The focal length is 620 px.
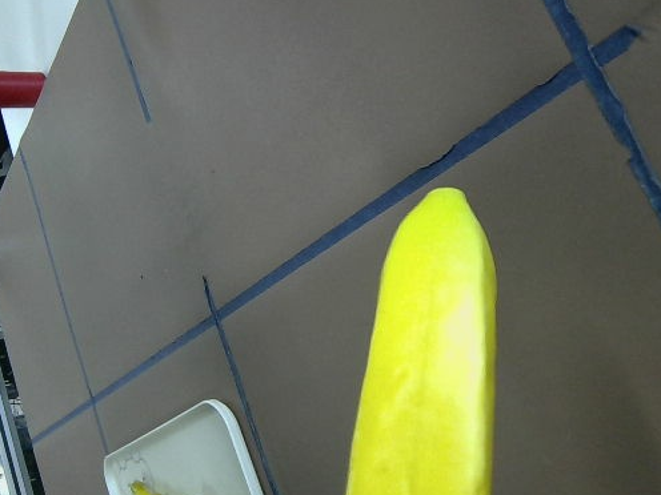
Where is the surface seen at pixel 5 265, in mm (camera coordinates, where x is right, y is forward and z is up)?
(-570, 1109, -31)

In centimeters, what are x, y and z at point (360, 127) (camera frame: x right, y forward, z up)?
(1.9, 39.0, 7.7)

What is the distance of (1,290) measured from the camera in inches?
45.69

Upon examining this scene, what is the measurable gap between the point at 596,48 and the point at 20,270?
3.312ft

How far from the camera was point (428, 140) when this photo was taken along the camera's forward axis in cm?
35.0

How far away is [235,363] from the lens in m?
0.56

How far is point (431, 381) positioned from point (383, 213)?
24.4 cm

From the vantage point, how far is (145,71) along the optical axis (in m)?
0.60

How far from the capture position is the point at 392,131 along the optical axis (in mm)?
370

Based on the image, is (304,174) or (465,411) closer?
(465,411)

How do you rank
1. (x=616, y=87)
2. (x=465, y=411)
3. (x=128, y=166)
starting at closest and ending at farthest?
(x=465, y=411) → (x=616, y=87) → (x=128, y=166)

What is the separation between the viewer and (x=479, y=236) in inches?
6.74

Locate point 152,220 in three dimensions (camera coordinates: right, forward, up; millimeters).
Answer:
(-182, 638, 28)

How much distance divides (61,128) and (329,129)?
521 mm

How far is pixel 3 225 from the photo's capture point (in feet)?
3.56

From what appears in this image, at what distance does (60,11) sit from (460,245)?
3.419 feet

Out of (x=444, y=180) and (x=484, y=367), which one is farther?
(x=444, y=180)

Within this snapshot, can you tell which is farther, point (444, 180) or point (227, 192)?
point (227, 192)

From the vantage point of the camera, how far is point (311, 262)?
452 millimetres

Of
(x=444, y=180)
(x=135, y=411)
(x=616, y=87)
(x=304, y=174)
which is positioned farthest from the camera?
(x=135, y=411)

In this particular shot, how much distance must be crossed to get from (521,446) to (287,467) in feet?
0.80

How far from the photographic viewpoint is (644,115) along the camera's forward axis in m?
0.26

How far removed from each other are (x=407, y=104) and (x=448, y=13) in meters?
0.06
